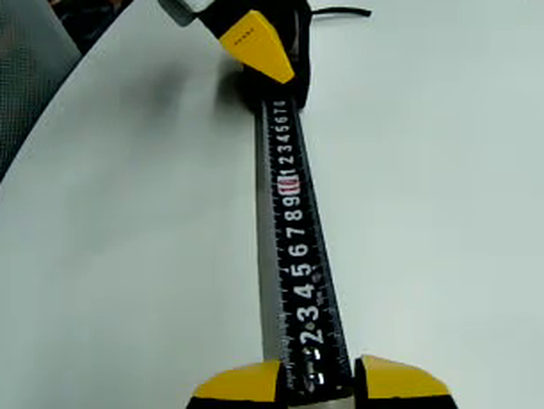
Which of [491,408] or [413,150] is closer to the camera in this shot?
[491,408]

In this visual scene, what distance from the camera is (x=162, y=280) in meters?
0.173

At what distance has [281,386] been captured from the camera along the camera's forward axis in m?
0.096

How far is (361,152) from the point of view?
0.225 m

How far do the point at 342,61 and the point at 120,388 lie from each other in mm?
294

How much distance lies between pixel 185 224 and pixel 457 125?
19.5 cm

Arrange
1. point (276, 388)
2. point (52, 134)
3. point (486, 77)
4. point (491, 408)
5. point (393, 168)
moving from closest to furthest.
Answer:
point (276, 388), point (491, 408), point (393, 168), point (52, 134), point (486, 77)

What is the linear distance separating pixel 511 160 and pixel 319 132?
5.22 inches

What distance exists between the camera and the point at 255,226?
19.1 centimetres

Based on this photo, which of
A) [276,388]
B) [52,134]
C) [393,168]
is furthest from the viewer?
[52,134]

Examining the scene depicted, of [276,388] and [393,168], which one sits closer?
[276,388]

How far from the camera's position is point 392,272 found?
0.168m

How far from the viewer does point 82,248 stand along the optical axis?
187mm

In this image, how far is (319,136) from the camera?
0.237 metres

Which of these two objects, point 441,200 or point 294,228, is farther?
point 441,200

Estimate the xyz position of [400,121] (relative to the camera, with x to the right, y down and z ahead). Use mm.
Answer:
(88, -57, 245)

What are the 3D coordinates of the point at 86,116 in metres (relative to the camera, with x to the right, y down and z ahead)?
(-0.152, -0.068, 0.273)

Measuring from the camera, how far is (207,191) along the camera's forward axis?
0.211m

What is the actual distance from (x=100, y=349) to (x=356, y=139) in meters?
0.190

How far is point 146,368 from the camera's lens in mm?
144

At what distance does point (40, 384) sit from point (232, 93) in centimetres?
23.3

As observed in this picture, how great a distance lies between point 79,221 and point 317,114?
17.0 centimetres

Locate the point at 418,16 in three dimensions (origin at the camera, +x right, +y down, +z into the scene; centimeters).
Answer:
(17.3, -22.9, 39.1)
